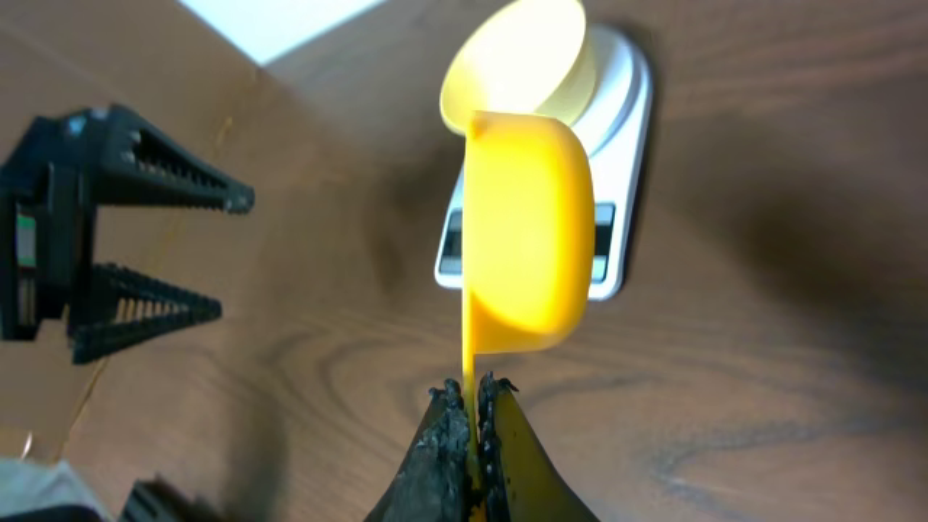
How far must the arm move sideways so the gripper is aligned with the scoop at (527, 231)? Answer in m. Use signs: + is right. 0.014
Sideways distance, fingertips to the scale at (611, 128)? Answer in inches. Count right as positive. 4.0
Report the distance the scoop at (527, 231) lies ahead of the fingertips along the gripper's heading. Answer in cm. 2.0
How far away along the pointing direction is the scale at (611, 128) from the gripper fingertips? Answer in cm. 25.2
